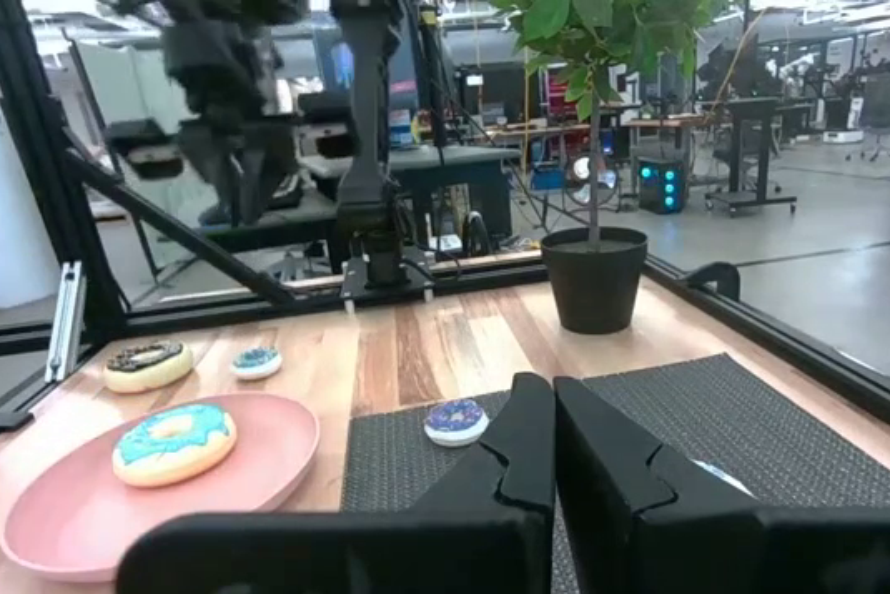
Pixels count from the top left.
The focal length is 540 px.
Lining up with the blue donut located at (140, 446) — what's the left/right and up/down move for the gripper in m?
left by 0.270 m; down by 0.176 m
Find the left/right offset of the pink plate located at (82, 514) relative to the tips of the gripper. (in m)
left by 0.291 m
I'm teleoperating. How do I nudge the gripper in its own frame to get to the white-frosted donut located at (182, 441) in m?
left by 0.241 m; down by 0.174 m; forward by 0.235 m
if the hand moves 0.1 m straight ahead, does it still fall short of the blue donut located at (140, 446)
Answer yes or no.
yes
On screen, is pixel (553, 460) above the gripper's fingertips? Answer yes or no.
no
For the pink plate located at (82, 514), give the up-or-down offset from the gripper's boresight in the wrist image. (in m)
down by 0.202 m
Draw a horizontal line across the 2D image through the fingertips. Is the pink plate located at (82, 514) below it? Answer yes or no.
yes
